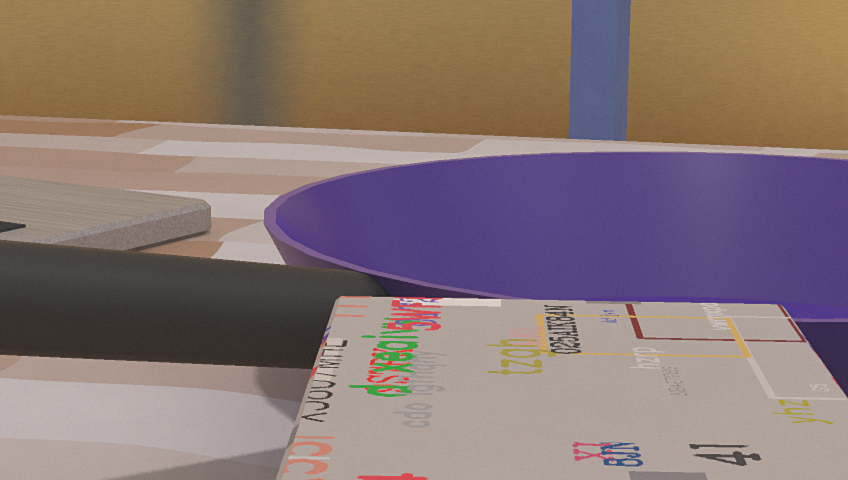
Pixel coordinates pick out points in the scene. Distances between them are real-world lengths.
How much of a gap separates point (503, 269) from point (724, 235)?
72 millimetres

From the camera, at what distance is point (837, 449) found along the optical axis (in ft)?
0.681

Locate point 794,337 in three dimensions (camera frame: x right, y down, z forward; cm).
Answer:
(4.9, 1.3, 25.8)

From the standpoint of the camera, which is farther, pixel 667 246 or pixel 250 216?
pixel 250 216

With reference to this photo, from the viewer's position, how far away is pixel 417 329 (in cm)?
25.9

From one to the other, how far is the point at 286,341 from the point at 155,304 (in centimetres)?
3.4

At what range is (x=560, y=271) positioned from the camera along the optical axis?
1.963 feet

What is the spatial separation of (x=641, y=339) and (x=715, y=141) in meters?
3.273

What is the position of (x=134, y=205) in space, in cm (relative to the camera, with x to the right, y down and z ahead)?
(-10.4, -1.2, 70.5)

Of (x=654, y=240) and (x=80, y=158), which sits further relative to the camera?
(x=80, y=158)

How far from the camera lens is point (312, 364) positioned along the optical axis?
0.418 meters

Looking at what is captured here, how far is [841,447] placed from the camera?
20.8 cm

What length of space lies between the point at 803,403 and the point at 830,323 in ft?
0.541

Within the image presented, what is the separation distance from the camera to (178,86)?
317.3cm

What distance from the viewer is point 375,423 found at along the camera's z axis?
215 mm

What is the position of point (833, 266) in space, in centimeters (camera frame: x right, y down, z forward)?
(12.4, 0.8, 59.6)

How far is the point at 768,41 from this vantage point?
3484mm

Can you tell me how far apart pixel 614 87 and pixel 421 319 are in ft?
6.736

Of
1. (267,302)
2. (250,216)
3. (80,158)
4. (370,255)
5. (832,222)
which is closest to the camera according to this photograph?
(267,302)

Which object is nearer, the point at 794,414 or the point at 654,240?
the point at 794,414

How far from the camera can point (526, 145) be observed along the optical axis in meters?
0.962

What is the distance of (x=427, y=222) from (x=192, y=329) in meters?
0.195

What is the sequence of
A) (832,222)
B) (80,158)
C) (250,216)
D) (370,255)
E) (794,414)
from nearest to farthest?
(794,414) < (370,255) < (832,222) < (250,216) < (80,158)
